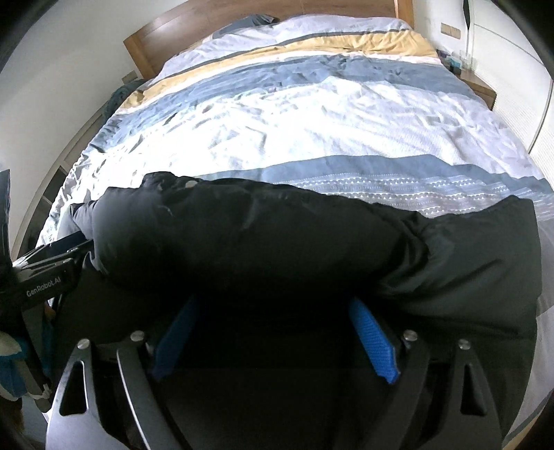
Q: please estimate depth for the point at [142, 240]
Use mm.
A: around 106mm
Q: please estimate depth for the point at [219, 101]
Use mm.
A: around 491mm
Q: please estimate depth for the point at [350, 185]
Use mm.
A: around 259mm
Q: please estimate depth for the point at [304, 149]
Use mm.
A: around 317mm
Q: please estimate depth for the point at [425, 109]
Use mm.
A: around 312mm
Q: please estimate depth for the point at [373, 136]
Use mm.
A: around 293mm
